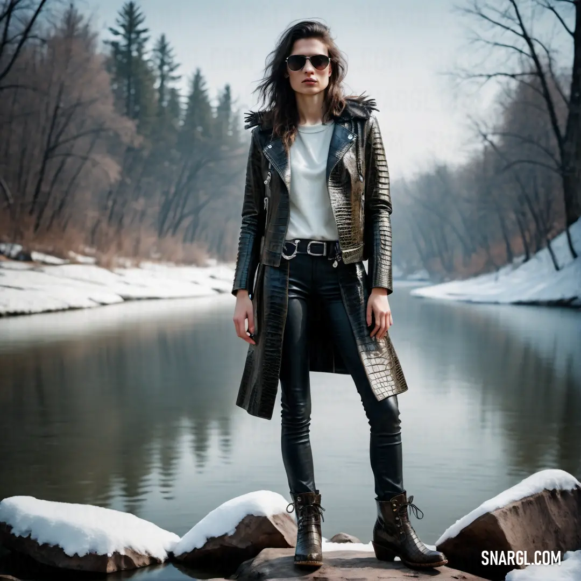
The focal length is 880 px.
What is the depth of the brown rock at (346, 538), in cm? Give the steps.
Edge pixels: (329, 541), (360, 541)
Actual span ~ 12.1 cm
Apparent span = 360 - 329 = 31 px
Distance from the camera = focal length * actual span / apparent span = 880 * 12.1 / 31 = 343.5 cm
